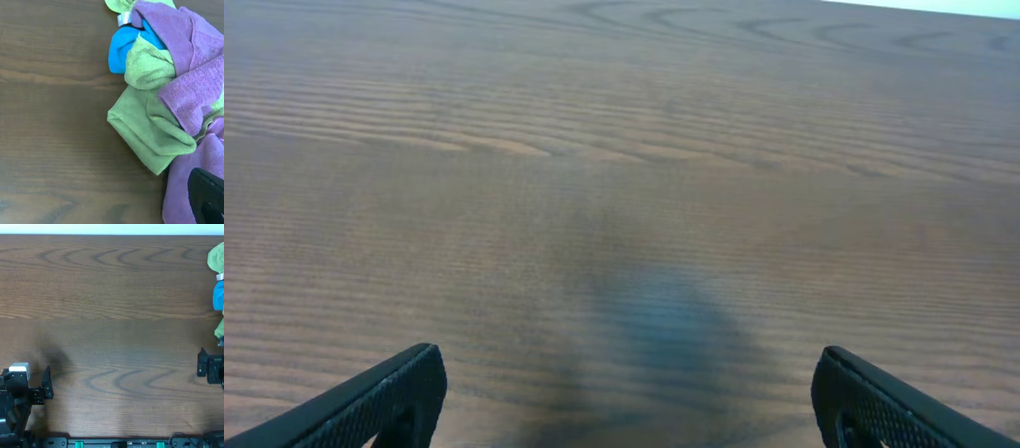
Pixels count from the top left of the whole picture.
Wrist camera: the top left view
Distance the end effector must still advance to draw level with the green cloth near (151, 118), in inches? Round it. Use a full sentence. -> Along the tool axis, the green cloth near (151, 118) sits beyond the tool tip by 8 in.
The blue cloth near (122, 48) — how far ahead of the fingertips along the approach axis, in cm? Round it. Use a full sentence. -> Moving straight along its axis, the tool tip reaches the level of the blue cloth near (122, 48) after 30 cm.
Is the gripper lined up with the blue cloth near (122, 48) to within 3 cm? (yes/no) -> No.
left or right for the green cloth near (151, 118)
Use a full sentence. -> To bring the tool in line with the green cloth near (151, 118), nudge it right.
